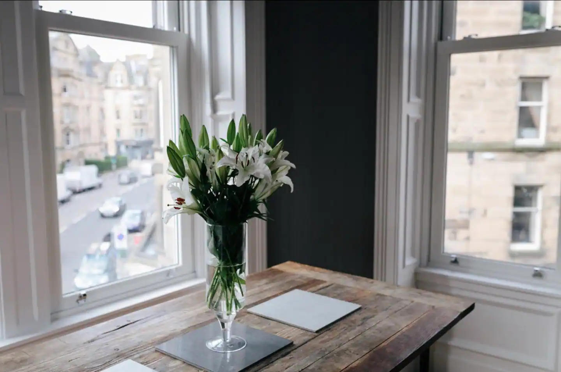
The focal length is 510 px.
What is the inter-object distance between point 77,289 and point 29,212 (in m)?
0.42

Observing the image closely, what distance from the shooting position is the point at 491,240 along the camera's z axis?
7.90ft

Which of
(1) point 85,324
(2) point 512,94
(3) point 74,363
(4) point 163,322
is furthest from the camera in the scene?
(2) point 512,94

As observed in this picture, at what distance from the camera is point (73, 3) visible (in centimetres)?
196

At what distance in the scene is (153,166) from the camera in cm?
229

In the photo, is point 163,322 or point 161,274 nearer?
point 163,322

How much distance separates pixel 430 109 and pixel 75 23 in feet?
5.38

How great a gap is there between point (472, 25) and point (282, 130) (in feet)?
3.39

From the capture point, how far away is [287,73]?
260 cm

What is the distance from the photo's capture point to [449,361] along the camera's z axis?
2.47 meters

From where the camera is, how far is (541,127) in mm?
2244

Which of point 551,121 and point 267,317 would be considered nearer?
point 267,317

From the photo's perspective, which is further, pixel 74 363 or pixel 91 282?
pixel 91 282

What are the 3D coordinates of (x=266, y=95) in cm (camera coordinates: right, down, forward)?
(-7, -46, 259)

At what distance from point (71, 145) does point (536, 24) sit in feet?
6.64

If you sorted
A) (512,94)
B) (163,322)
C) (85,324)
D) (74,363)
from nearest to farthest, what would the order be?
(74,363) < (163,322) < (85,324) < (512,94)

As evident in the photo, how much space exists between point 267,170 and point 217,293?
370 mm

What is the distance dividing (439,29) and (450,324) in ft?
4.97

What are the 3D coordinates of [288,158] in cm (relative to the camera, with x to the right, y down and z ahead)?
(4, -14, 261)

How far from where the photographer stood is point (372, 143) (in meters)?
2.47

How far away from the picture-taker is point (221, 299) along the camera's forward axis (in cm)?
135

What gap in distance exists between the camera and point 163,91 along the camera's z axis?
2.32 m

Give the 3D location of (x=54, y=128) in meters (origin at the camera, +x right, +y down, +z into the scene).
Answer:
(-0.85, -0.22, 1.92)
